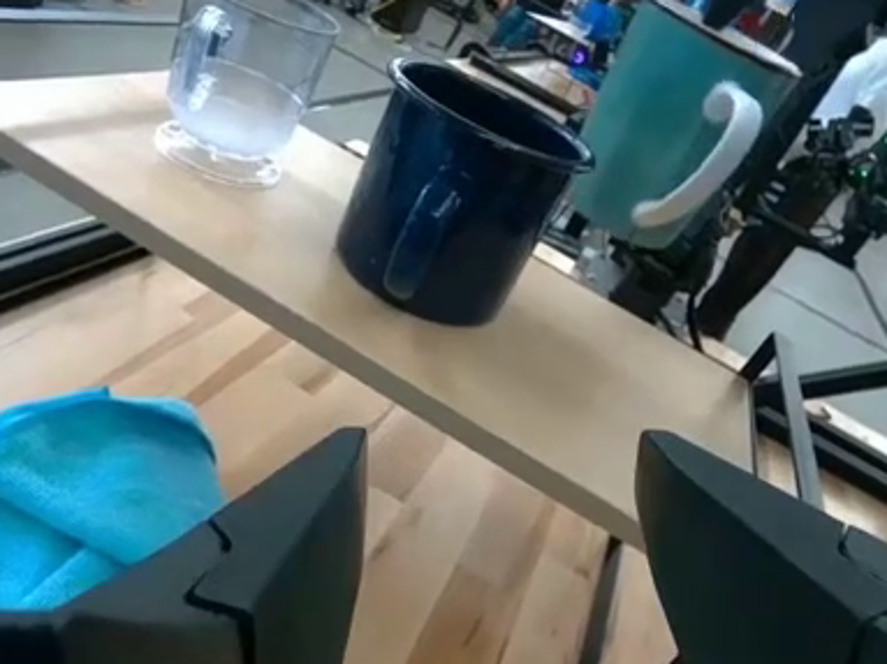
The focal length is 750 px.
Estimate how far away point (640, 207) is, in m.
0.384
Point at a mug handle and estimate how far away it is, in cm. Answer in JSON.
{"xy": [438, 202], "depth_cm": 30.1}
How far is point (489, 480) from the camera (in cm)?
50.2
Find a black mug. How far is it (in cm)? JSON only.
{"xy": [475, 160], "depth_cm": 29.5}
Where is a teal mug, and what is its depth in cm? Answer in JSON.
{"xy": [698, 84], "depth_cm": 36.2}
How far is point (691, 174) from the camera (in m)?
0.372
